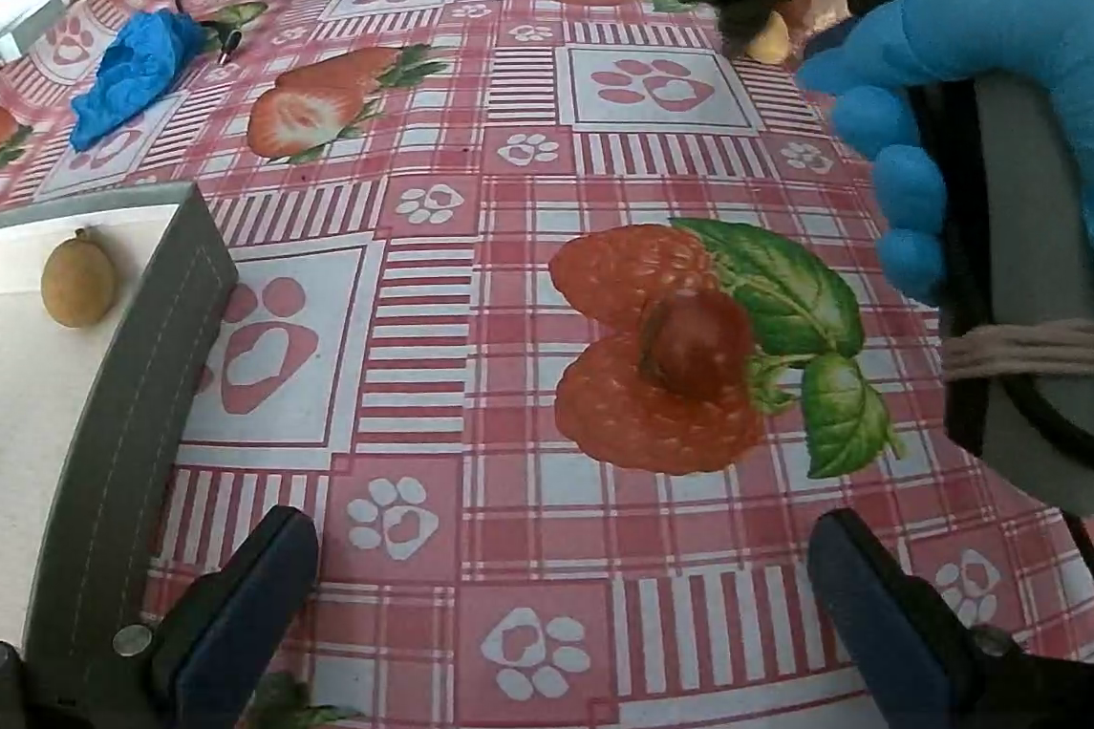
[INFO] grip width for the dark red fruit at pixel 692,347: 2.7 centimetres.
[INFO] less depth (the brown round fruit at pixel 80,289 vs the grey-walled tray): The grey-walled tray.
[INFO] the dark red fruit at pixel 692,347 range from camera: 12.6 centimetres.
